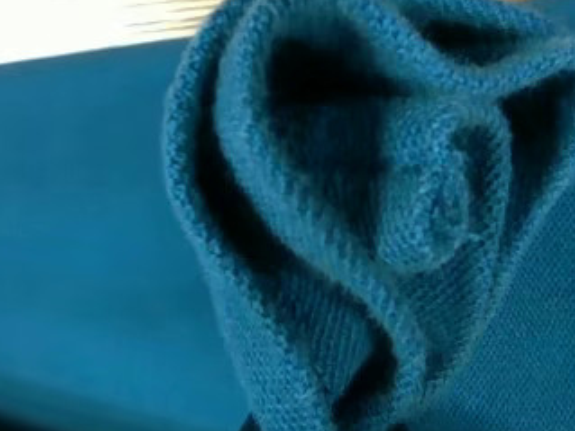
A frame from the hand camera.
**Question:** How far off is the surface at (x=136, y=82) from whoever took this picture in cm? Tell me briefly.
**Answer:** The surface at (x=136, y=82) sits 17 cm from the camera.

**Question:** How far off is the surface at (x=325, y=320) from whoever took this picture in cm? Tell me briefly.
**Answer:** The surface at (x=325, y=320) sits 8 cm from the camera.

**Question:** How far off is the surface at (x=116, y=226) from whoever took this picture in cm? Tell me briefly.
**Answer:** The surface at (x=116, y=226) sits 18 cm from the camera.

